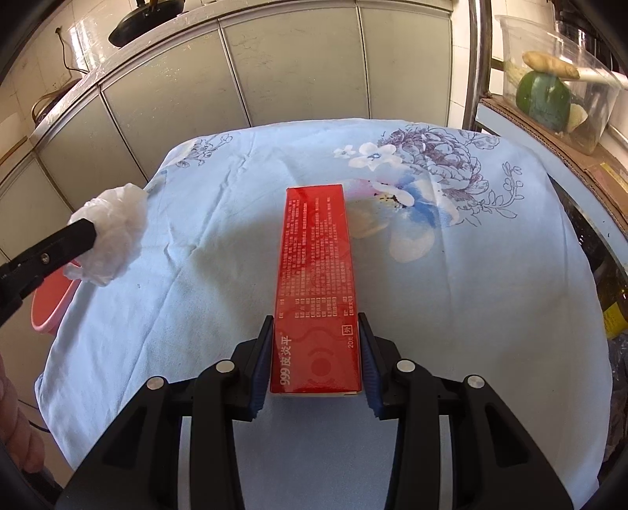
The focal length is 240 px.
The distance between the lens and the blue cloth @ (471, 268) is 137 millimetres.
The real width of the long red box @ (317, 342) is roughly 39 millimetres.
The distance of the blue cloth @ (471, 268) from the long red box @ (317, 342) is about 113 millimetres.
